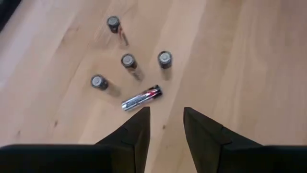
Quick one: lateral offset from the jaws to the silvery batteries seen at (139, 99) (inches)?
1.1 in left
